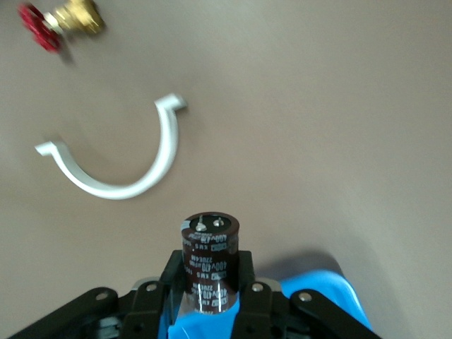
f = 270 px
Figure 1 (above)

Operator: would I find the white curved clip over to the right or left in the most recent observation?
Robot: left
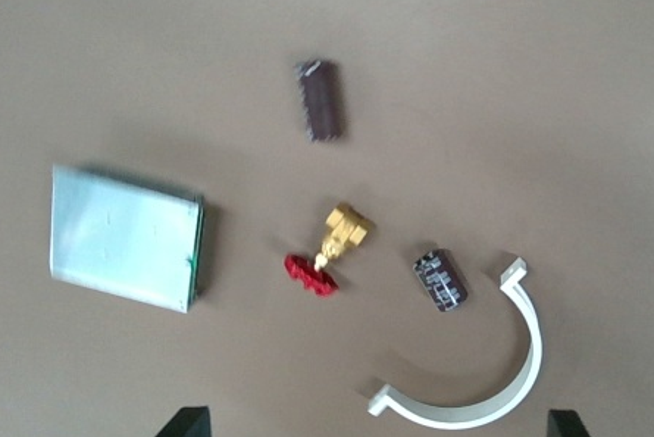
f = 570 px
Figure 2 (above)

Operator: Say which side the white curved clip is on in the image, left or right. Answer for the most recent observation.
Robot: right
